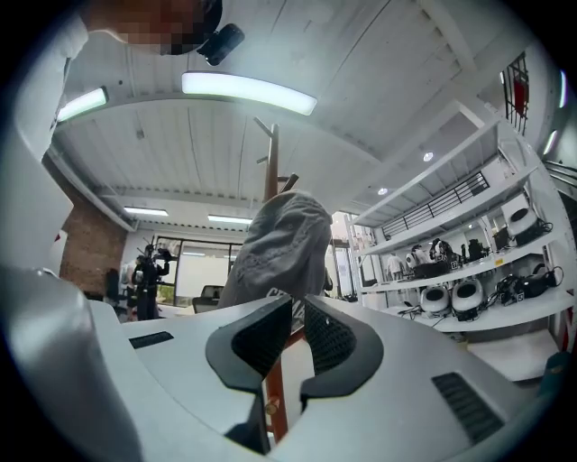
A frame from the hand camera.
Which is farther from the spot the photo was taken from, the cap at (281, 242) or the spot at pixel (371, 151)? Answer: It would be the spot at pixel (371, 151).
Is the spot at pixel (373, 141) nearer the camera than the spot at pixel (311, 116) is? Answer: No.
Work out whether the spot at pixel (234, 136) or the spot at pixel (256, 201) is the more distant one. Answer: The spot at pixel (256, 201) sits farther back.
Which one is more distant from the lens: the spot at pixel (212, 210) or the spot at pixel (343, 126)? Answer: The spot at pixel (212, 210) sits farther back.
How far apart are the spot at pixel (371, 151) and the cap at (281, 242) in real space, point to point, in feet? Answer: Estimated: 7.3 ft.
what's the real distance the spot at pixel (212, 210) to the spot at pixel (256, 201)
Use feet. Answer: They're about 3.7 ft apart.
